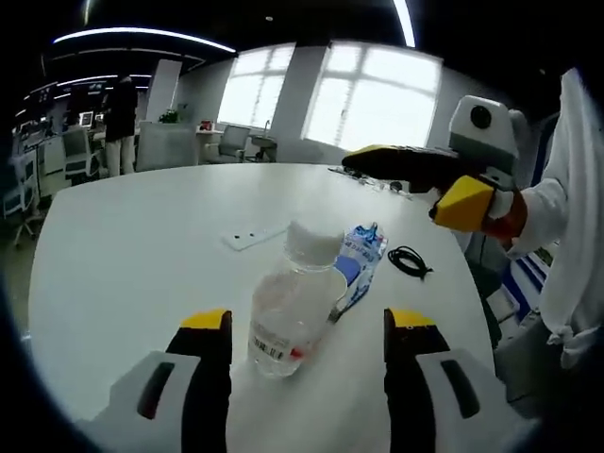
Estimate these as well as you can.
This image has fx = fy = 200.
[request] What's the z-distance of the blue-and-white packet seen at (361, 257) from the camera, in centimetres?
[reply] 41.9cm.
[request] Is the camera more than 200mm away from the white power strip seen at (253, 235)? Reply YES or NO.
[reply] YES.
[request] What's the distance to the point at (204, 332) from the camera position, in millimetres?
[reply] Depth: 77mm.
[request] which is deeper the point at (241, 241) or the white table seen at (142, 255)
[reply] The point at (241, 241) is more distant.
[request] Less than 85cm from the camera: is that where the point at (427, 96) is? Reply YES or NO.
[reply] NO.
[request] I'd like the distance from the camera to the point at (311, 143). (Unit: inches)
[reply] Approximately 108.1in.
